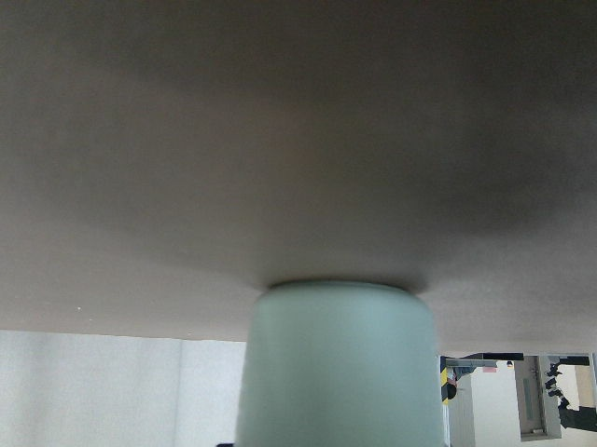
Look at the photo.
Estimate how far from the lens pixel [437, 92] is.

3.6 cm

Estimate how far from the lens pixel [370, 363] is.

9.5 cm

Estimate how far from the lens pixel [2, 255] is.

10.7 cm

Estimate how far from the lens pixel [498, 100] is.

3.7 cm

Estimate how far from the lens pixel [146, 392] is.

122.2 cm

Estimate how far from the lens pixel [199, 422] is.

127.9 cm

